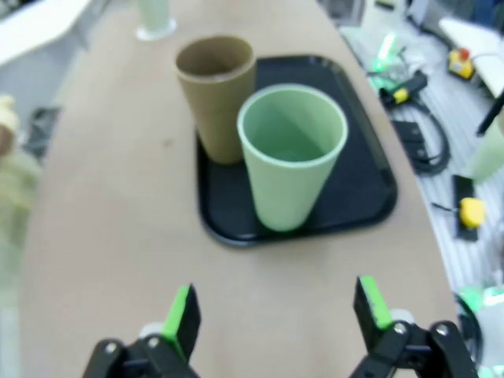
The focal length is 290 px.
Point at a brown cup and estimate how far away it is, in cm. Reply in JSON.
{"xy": [216, 94], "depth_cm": 26.5}
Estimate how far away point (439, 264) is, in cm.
31.2
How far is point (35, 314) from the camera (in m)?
0.291
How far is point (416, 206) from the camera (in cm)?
35.1
